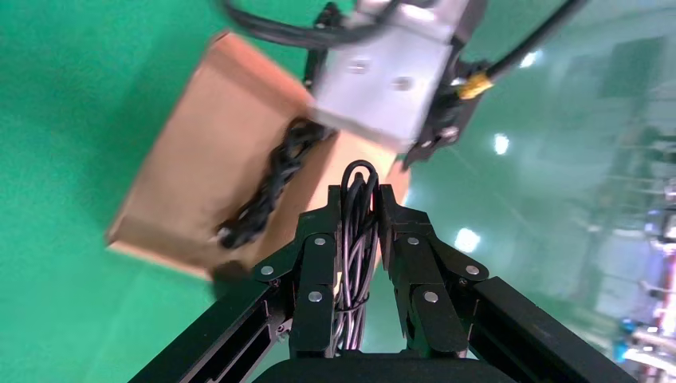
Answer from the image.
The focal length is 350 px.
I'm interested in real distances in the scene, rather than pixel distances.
The Euclidean distance from pixel x=283, y=227 to pixel x=219, y=182 measures 97 millimetres.
The camera sees pixel x=283, y=227 at a depth of 449 millimetres.
The range from the camera to pixel x=45, y=21 is 303 millimetres.
